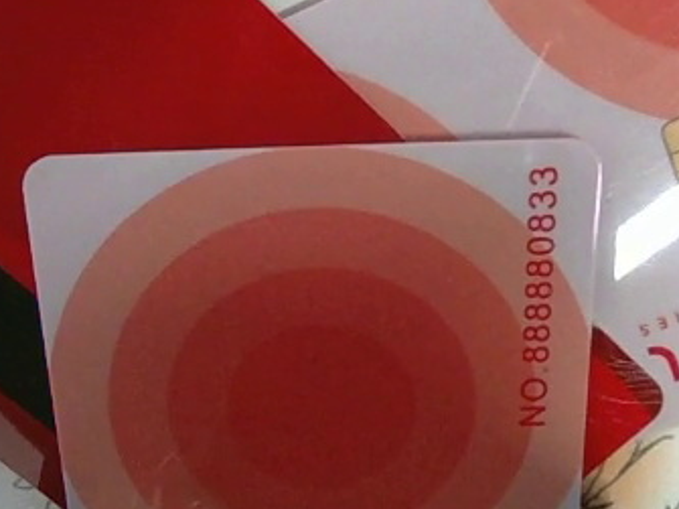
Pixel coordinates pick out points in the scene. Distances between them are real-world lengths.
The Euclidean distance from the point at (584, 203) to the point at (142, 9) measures 45 mm.
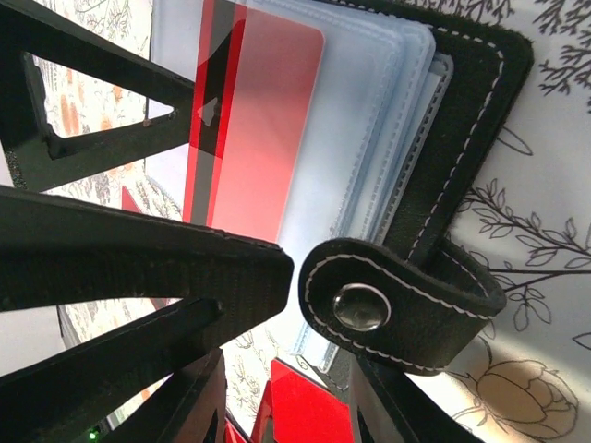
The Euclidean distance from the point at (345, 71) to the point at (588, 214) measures 55 mm.
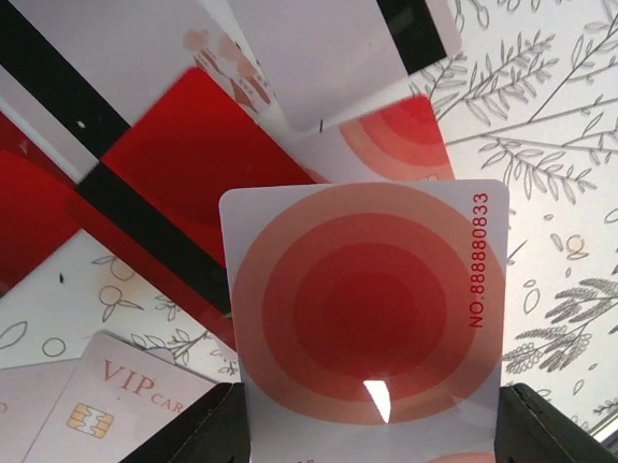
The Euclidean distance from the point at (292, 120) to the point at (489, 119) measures 58 mm.
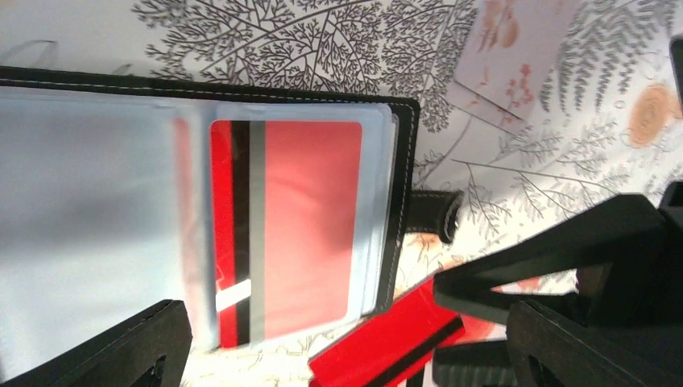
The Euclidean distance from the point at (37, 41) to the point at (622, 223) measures 186 mm.
